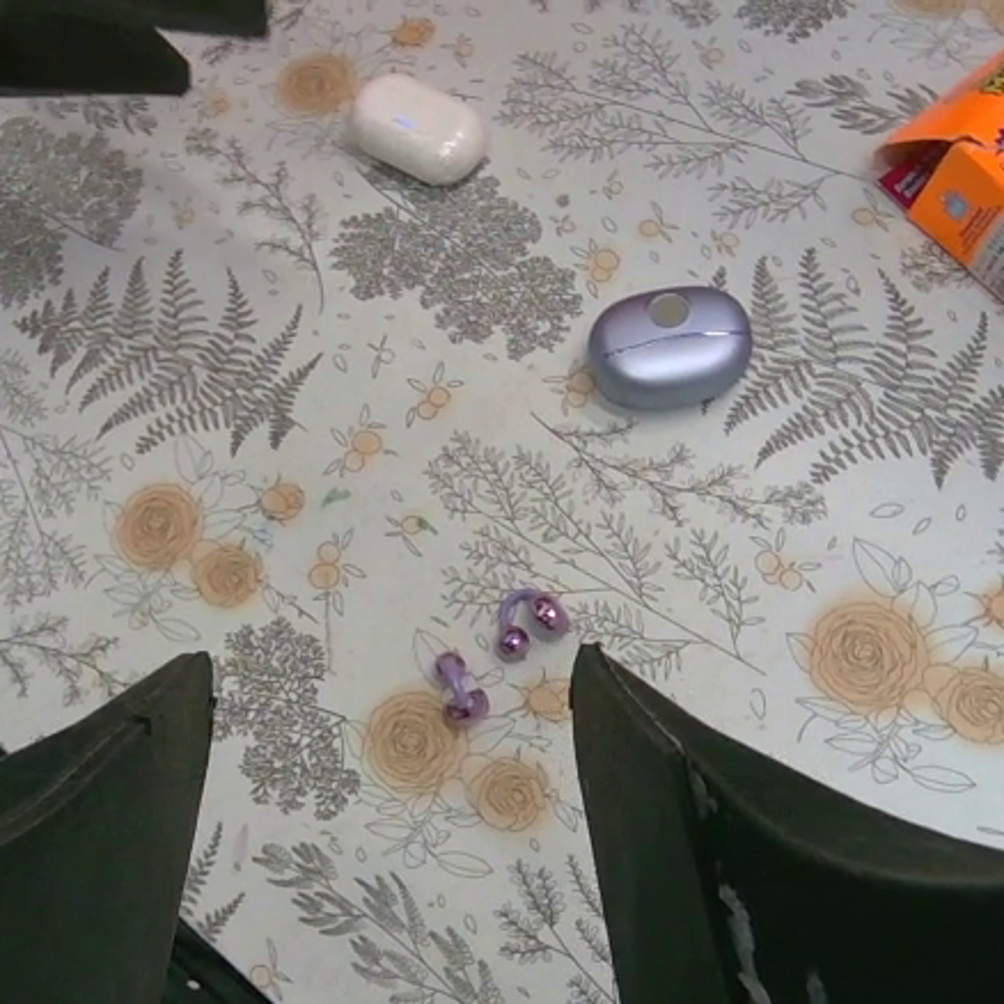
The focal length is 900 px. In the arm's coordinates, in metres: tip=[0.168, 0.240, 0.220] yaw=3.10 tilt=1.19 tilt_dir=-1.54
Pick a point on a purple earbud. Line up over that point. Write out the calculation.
Purple earbud: pixel (468, 709)
Where the gripper would land: (497, 772)
Gap right in the image ≈ -0.009 m
Gap up in the image ≈ 0.023 m
Image right, in the arm's axes = (cos(yaw), sin(yaw)) = (cos(3.10), sin(3.10)) = (-0.999, 0.042)
Image up, in the arm's axes = (-sin(yaw), cos(yaw)) = (-0.042, -0.999)
Move = gap right × image right + gap up × image up = -0.009 × (-0.999, 0.042) + 0.023 × (-0.042, -0.999) = (0.008, -0.023) m
Goal = tip + move = (0.168, 0.240) + (0.008, -0.023) = (0.176, 0.217) m
Distance to move = √(0.008² + (-0.023)²) = 0.024 m
Lined up before the move (within 0.02 m)? 0.024 ≥ 0.02, so no
